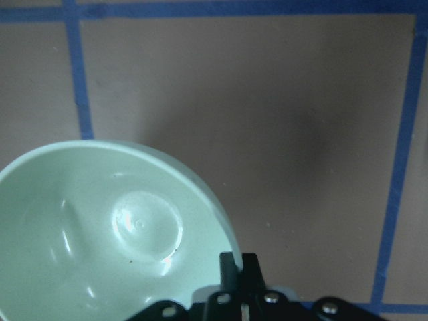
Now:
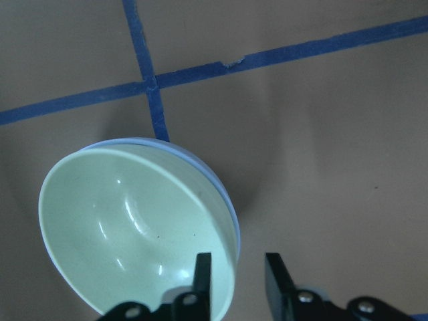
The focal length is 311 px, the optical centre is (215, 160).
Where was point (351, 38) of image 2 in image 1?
out of view
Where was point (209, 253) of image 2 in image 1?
moved
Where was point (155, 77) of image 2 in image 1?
out of view
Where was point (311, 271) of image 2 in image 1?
out of view
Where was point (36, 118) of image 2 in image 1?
out of view
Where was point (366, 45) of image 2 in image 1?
out of view
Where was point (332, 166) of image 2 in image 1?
out of view
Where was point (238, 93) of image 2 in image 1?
out of view
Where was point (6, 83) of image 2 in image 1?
out of view
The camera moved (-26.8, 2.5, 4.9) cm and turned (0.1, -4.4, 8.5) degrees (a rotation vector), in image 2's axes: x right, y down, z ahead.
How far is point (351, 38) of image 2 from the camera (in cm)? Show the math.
In image 1: out of view, so can't triangulate
Depth by eye ~ 20.5 cm
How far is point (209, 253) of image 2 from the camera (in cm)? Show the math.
In image 1: it moved, so can't triangulate
Depth by eye ~ 15.5 cm
